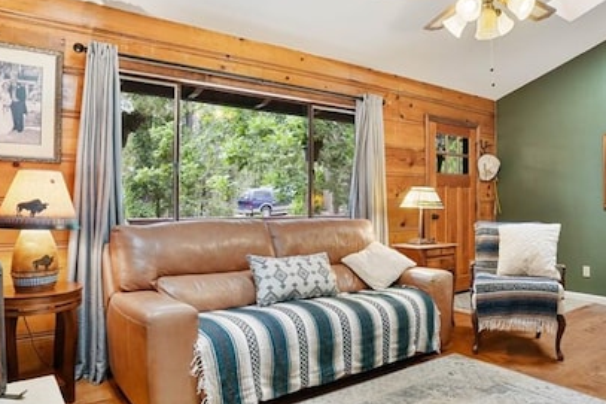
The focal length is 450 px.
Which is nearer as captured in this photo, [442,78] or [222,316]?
[222,316]

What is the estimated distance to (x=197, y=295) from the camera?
2730 mm

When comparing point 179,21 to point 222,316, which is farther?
point 179,21

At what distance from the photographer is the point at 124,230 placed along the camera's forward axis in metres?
2.77

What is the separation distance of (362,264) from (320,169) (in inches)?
44.6

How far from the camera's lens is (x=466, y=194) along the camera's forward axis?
5465mm

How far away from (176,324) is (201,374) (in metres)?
0.28

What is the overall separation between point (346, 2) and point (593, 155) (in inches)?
135

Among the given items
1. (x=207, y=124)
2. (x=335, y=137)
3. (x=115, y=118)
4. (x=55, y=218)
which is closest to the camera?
(x=55, y=218)

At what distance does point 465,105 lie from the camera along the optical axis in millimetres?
5388

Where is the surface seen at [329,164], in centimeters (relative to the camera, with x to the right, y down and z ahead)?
(26, -35, 425)

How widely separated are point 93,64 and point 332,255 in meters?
2.13

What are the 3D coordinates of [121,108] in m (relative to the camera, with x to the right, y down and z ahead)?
(-1.24, -0.64, 3.08)

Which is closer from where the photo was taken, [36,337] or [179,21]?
[36,337]

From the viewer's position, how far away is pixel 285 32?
11.8 ft

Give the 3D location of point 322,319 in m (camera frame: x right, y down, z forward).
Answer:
(0.12, 0.68, 2.57)

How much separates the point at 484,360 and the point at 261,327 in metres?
1.70

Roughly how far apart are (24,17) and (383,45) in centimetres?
276

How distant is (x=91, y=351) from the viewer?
9.08ft

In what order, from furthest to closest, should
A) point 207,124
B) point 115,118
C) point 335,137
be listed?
point 335,137 → point 207,124 → point 115,118

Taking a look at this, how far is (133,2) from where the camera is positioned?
2.95 meters

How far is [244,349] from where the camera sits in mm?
2269

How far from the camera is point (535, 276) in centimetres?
336
